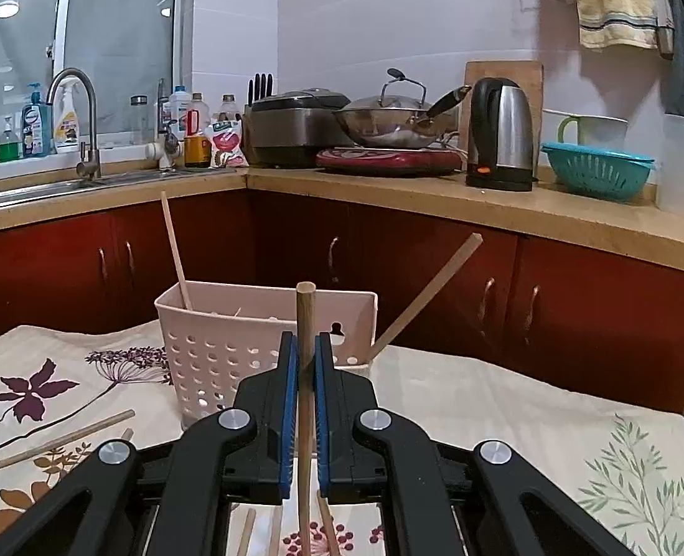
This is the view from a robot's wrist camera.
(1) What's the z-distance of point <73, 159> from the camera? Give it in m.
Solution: Around 1.056 m
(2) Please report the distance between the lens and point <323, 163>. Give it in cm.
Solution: Around 95.6 cm
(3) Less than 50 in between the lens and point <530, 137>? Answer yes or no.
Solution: Yes
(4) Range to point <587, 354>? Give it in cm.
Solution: Around 51.5 cm
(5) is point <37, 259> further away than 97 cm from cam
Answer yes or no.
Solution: No
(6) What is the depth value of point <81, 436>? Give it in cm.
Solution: Around 31.1 cm
